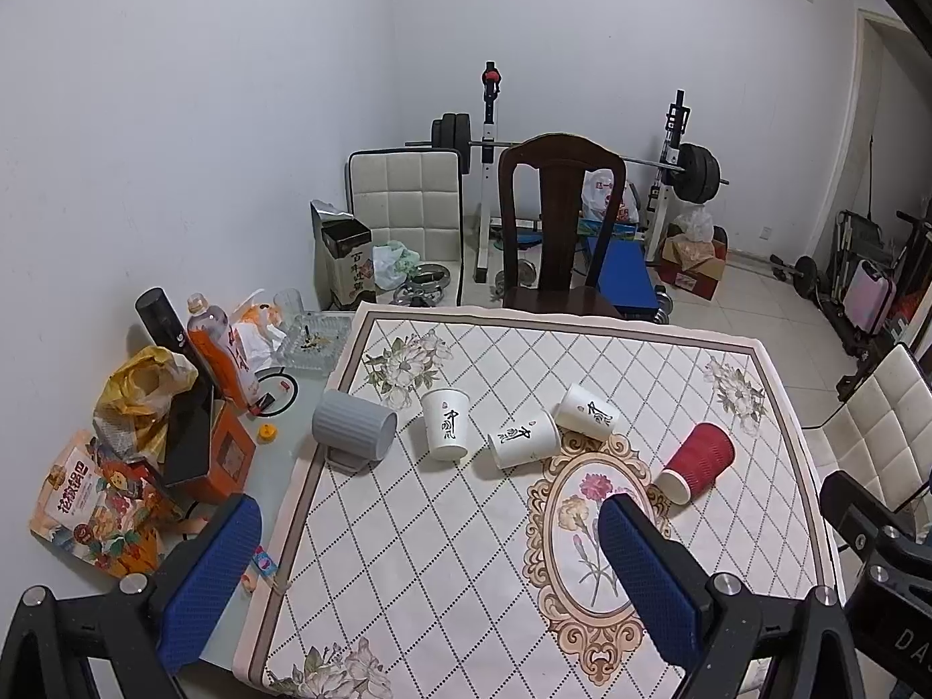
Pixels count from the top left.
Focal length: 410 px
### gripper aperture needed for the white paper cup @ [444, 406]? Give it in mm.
Somewhere near 59mm.

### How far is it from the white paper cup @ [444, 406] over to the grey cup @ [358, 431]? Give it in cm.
Somewhere around 12.4cm.

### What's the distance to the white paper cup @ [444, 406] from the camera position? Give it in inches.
Depth: 22.7in.

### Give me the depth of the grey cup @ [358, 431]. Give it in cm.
The depth is 55.0cm.

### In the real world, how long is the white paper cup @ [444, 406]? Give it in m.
Roughly 0.101m.

